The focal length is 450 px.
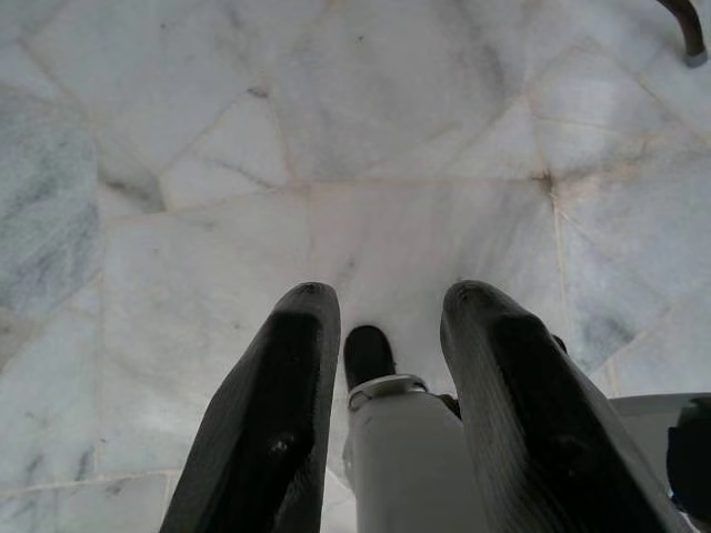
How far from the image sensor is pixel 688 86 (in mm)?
725

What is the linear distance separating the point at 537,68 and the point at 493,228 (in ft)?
0.896

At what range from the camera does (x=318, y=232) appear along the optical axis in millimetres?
696

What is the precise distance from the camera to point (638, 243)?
0.701 meters

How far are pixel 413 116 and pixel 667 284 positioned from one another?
0.472 metres

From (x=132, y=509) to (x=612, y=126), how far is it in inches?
36.96

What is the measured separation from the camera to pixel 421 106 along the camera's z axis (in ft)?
2.352

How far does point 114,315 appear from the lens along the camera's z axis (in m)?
0.688

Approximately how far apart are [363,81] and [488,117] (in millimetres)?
206

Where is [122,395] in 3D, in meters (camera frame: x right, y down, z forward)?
(-0.358, 0.194, 0.675)

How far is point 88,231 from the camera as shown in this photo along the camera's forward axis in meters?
0.701

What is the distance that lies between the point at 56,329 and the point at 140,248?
0.178 m

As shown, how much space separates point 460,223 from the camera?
699 millimetres

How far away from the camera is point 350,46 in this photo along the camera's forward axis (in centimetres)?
72.6

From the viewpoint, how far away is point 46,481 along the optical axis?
0.665 meters

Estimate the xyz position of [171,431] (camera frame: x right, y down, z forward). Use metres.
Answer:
(-0.282, 0.245, 0.669)

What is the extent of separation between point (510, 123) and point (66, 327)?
2.492ft

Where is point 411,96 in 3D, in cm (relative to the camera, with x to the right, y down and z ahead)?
(8.1, -27.1, 71.8)
